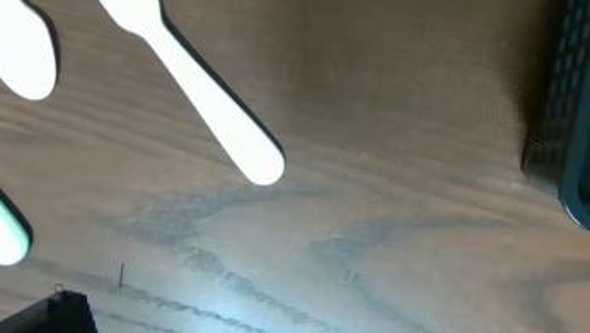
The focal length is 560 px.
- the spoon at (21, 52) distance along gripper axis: 8 in
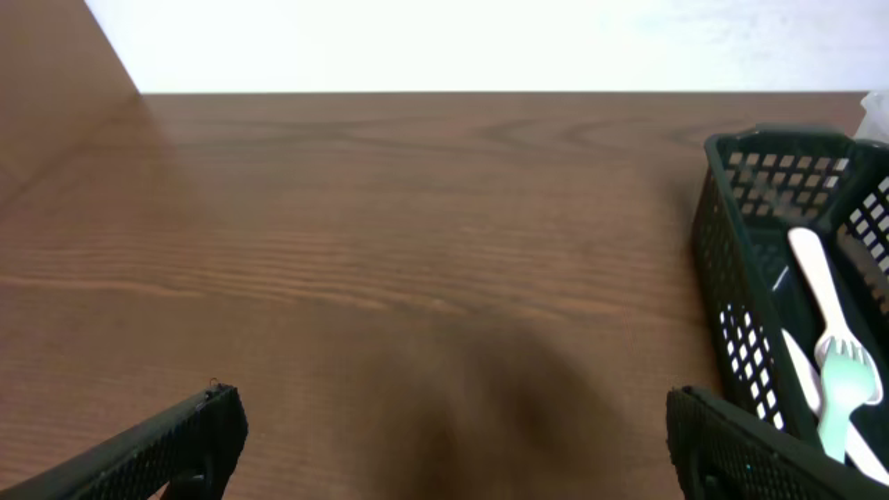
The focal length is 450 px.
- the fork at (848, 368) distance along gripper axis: 6 in
